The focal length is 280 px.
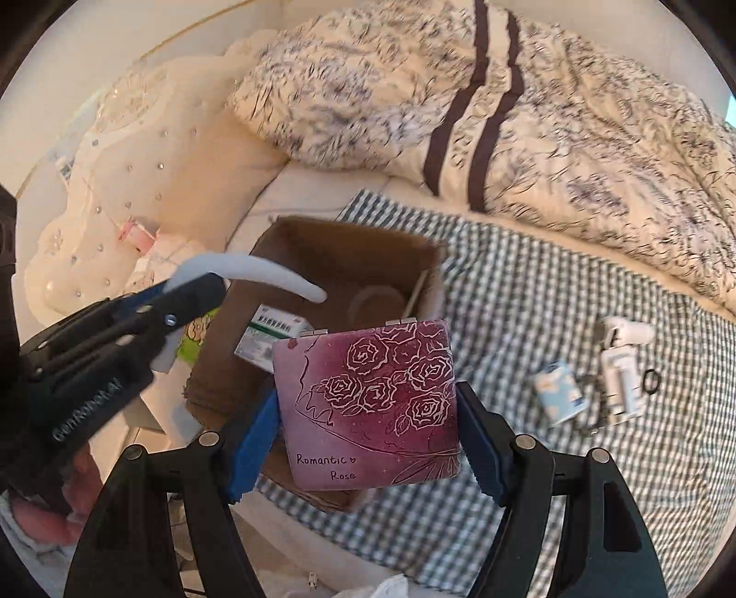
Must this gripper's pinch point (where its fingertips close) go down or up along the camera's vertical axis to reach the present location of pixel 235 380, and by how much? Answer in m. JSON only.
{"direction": "down", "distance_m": 0.060}

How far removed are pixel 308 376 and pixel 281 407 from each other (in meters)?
0.02

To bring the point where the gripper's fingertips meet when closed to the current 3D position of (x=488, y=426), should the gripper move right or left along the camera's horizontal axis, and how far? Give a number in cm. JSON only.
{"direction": "right", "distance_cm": 3.8}

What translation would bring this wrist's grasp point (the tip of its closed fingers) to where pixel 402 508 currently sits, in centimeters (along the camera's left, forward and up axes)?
(-4.6, 16.9, -22.8)

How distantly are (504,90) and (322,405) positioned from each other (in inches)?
25.53

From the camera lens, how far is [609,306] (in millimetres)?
303

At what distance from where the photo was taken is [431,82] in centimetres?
46.9

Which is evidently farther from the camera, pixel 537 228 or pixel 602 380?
pixel 537 228

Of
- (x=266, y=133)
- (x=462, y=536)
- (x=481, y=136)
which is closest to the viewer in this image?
(x=462, y=536)

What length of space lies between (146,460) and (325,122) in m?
0.70

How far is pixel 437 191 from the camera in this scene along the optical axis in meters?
0.47

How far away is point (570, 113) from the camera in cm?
35.4

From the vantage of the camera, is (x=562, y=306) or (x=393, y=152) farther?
(x=393, y=152)

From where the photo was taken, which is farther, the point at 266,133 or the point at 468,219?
the point at 266,133

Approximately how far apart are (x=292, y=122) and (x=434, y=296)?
1.990 feet

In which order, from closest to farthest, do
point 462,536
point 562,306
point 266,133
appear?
point 462,536 < point 562,306 < point 266,133

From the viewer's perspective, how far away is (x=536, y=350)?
1.055 ft

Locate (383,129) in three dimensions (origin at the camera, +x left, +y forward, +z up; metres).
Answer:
(-0.034, 0.500, 0.359)

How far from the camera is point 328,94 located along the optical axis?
1.741ft

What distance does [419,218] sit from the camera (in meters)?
0.46

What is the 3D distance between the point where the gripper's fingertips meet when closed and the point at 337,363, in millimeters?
32

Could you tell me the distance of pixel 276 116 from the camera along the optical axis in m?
0.58

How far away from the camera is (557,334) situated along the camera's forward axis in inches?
12.59

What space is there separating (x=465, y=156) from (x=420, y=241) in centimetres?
26.9

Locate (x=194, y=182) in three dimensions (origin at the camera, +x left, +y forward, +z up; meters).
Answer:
(0.436, 0.574, 0.313)

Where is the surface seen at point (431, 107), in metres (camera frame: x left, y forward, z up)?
(-0.133, 0.468, 0.406)

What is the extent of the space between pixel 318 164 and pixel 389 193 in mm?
224
